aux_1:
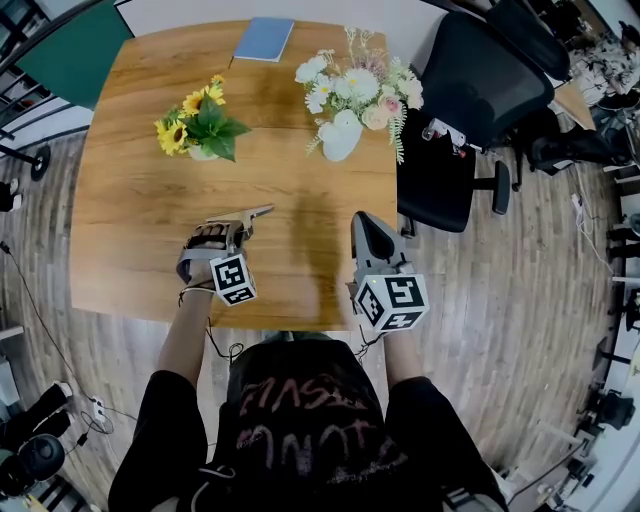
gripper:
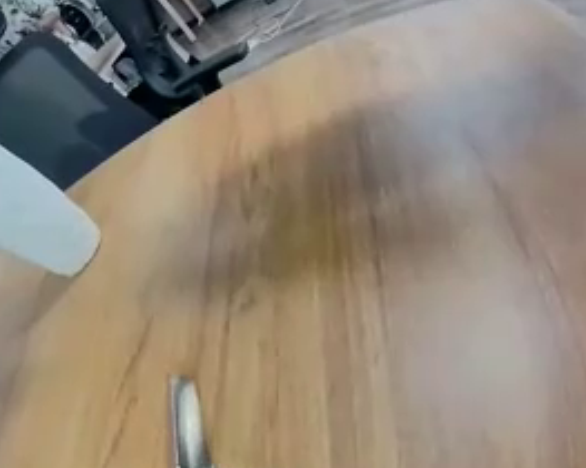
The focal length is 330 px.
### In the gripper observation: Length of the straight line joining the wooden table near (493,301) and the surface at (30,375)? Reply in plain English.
I get 342 millimetres.

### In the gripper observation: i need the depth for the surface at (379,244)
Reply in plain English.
Roughly 172 millimetres from the viewpoint.

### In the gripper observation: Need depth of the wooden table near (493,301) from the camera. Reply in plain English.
I'd estimate 134 millimetres.

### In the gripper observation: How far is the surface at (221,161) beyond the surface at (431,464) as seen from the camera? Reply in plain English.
The surface at (221,161) is farther by 182 millimetres.

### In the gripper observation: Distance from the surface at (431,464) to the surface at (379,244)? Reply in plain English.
Roughly 102 millimetres in a straight line.

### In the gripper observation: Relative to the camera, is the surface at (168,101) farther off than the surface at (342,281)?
Yes

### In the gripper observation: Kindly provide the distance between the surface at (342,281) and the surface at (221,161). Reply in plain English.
~164 millimetres

